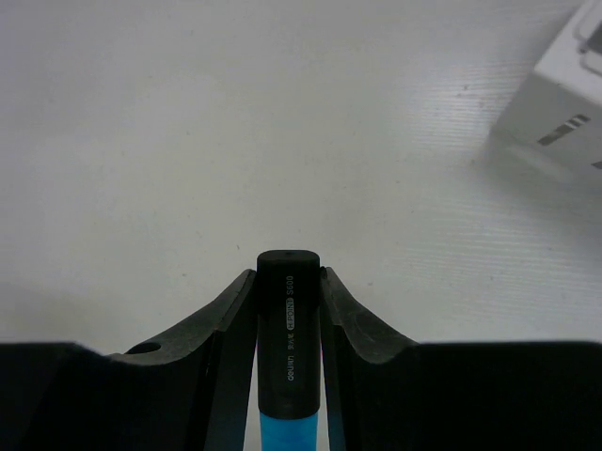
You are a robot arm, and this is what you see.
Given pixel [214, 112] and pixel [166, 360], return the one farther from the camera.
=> Pixel [214, 112]
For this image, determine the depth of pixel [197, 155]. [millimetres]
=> 378 millimetres
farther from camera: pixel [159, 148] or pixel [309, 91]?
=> Pixel [159, 148]
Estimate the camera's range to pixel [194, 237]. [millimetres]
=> 384 millimetres
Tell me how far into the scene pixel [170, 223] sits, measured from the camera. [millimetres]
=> 394 millimetres
